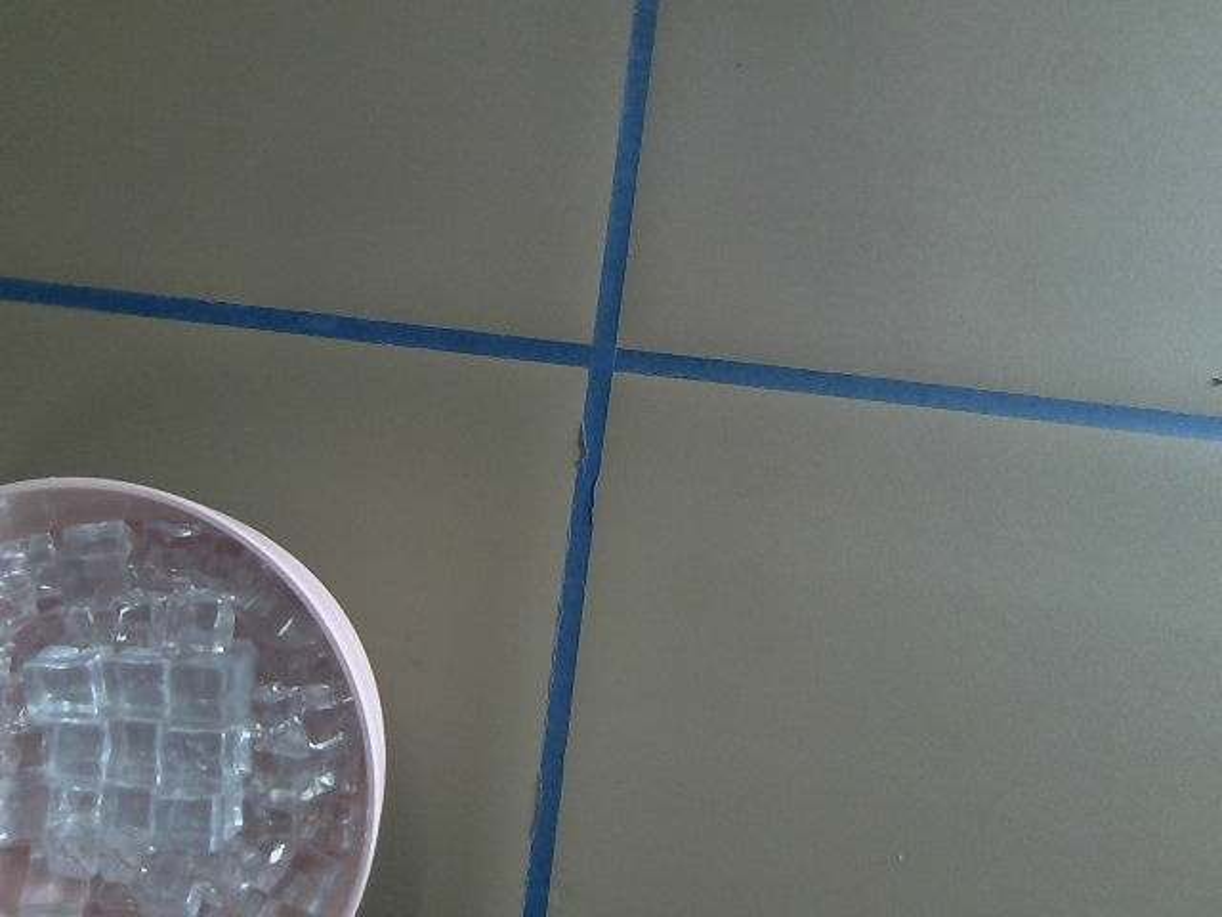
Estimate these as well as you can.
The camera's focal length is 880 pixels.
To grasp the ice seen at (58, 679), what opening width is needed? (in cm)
2.6 cm.
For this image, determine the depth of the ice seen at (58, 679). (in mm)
320 mm.
